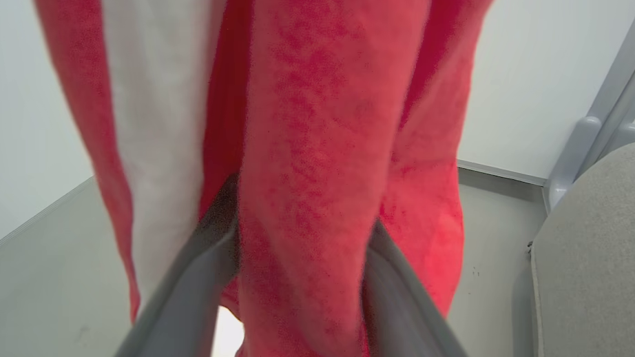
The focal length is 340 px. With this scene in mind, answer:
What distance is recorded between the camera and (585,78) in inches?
25.17

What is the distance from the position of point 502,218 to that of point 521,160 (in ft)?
0.429

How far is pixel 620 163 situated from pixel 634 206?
0.276 ft

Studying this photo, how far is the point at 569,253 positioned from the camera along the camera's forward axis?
0.443 m

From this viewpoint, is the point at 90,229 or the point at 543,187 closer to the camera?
the point at 90,229

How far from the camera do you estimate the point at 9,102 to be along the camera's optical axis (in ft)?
1.671

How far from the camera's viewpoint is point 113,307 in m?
0.571

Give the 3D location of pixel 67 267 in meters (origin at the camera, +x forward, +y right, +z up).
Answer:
(0.626, -0.498, -0.179)

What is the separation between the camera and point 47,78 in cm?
55.0

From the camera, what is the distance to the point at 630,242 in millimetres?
357

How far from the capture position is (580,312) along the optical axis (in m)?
0.382

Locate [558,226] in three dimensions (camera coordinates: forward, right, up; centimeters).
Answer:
(50.1, 32.9, -6.5)

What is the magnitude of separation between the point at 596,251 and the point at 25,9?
2.844 feet

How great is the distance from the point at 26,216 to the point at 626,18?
3.705 ft

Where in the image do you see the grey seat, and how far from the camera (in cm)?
(629, 267), 34.1 cm

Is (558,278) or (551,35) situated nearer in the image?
(558,278)

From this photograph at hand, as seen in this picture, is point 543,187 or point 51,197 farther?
point 543,187

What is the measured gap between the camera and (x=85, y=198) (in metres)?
0.779
